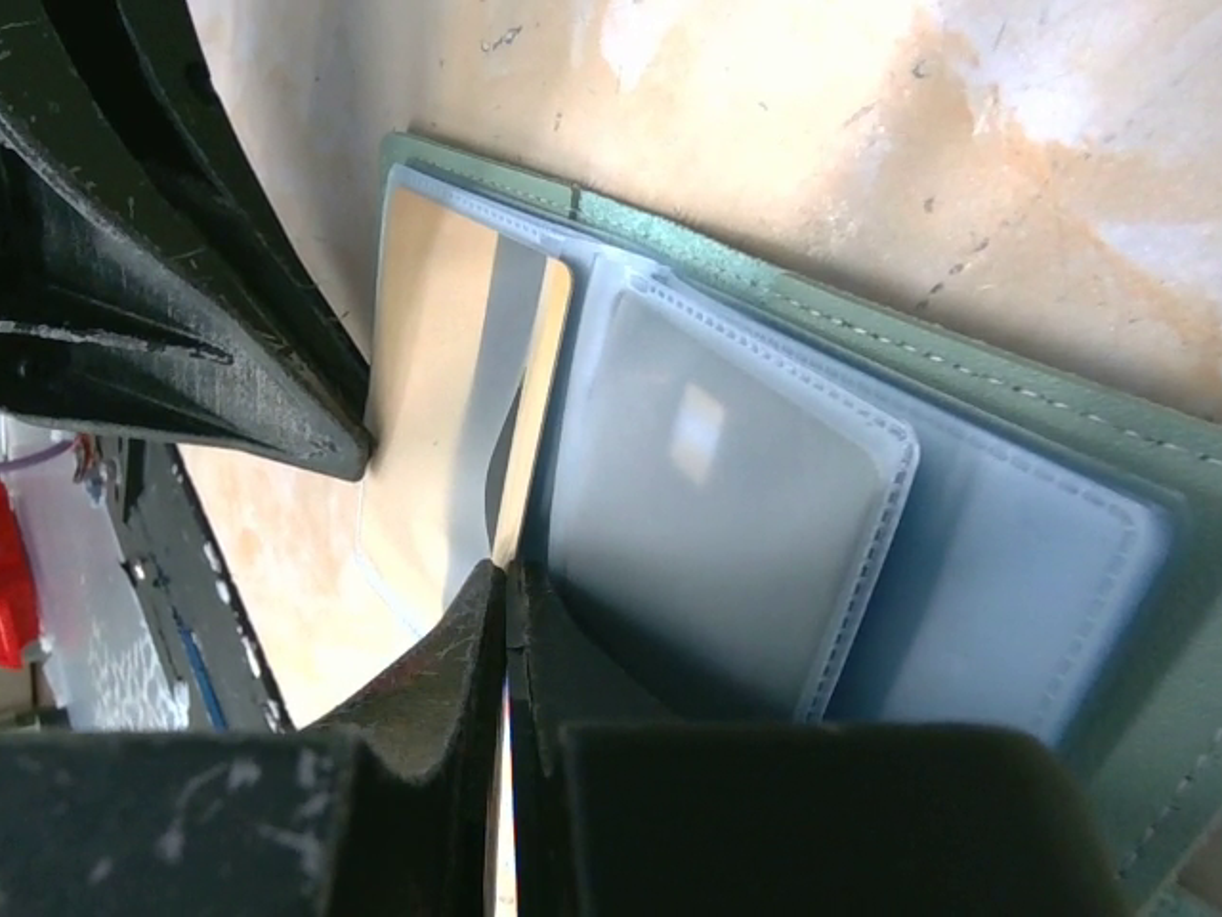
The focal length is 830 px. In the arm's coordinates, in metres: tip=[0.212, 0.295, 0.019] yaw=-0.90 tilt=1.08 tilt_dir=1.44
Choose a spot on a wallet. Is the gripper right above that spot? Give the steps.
Wallet: pixel (862, 524)
Going straight down, the gripper lands at: (511, 578)
Offset right in the picture ≈ 0.068 m
Offset up in the picture ≈ 0.024 m
Picture right, in the arm's axes = (cos(yaw), sin(yaw)) = (cos(-0.90), sin(-0.90)) = (0.622, -0.783)
Picture up, in the arm's axes = (-sin(yaw), cos(yaw)) = (0.783, 0.622)
Move = offset right × picture right + offset up × picture up = 0.068 × (0.622, -0.783) + 0.024 × (0.783, 0.622) = (0.061, -0.038) m
Target = tip + move = (0.212, 0.295) + (0.061, -0.038) = (0.273, 0.257) m
Distance to move = √(0.061² + (-0.038)²) = 0.072 m
Lined up (within 0.02 m)? 0.072 ≥ 0.02, so no
